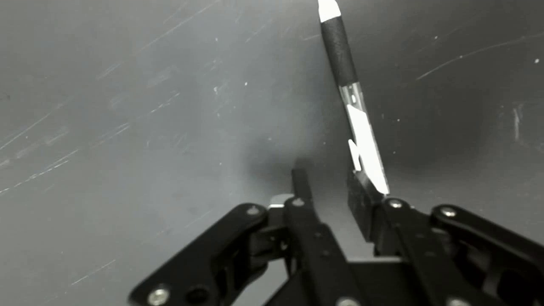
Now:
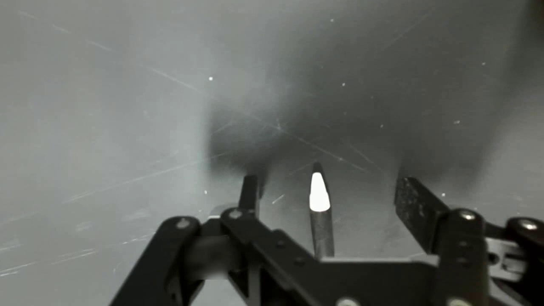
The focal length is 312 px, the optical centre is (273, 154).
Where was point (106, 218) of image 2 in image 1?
[134, 88]
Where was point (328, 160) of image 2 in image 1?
out of view
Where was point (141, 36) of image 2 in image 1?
out of view
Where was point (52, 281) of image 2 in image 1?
[97, 165]
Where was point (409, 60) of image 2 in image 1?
out of view
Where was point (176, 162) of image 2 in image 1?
[187, 14]
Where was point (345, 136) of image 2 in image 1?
out of view
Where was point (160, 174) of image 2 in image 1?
[174, 30]
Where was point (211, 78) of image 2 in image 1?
out of view
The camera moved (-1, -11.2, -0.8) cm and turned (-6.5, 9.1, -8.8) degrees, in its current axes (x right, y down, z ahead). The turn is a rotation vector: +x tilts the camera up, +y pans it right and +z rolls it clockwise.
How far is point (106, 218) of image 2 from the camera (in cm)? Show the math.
Match in image 1: (134, 88)
Lens distortion: small
Without the rotation = (134, 88) rotated by (6.5, -9.1, 8.8) degrees = (80, 15)
Shift in y = 15 − 218 = -203 px
Pixels from centre = 15 − 154 = -139 px
Depth = (focal length × move down − pixels from centre × move ahead) ÷ shift = (312 × (-11.2) − (-139) × (-0.8)) ÷ (-203) = (-3494.4 − 111.2) ÷ (-203) = -3605.6 ÷ (-203) = 17.8 cm
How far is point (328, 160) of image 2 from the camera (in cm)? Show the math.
Match in image 1: out of view, so can't triangulate
Depth ≈ 16.5 cm
